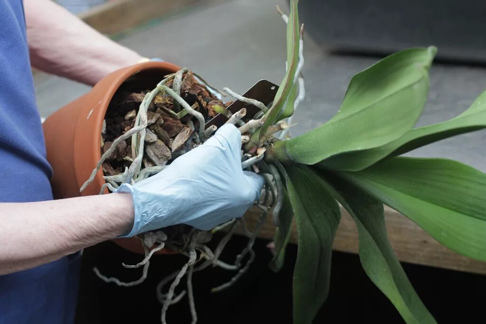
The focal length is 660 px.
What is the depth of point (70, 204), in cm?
65.6
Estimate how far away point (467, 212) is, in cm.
64.2
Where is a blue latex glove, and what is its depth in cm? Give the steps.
Location: (196, 187)
Endpoints: (126, 235), (253, 172)
Apparent span = sqrt((253 - 126)^2 + (235 - 172)^2) = 142 px
Actual span ≈ 14.8 cm
Depth = focal length * actual span / apparent span = 660 * 14.8 / 142 = 68.8 cm
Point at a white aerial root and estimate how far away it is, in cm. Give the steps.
Location: (126, 283)
Endpoints: (104, 281), (149, 263)
Apparent span = sqrt((149 - 104)^2 + (281 - 263)^2) = 48 px
Actual span ≈ 5.6 cm
Depth = focal length * actual span / apparent span = 660 * 5.6 / 48 = 77.0 cm
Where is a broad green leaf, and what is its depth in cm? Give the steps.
Location: (368, 109)
Endpoints: (286, 162), (435, 50)
Apparent span = sqrt((435 - 286)^2 + (162 - 50)^2) = 186 px
Actual span ≈ 16.9 cm
Depth = focal length * actual span / apparent span = 660 * 16.9 / 186 = 60.0 cm
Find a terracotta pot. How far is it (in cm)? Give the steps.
Location: (85, 133)
Endpoints: (63, 197), (125, 67)
Apparent span = sqrt((125 - 63)^2 + (197 - 67)^2) = 144 px
Actual span ≈ 16.2 cm
Depth = focal length * actual span / apparent span = 660 * 16.2 / 144 = 74.2 cm
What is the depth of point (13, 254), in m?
0.64
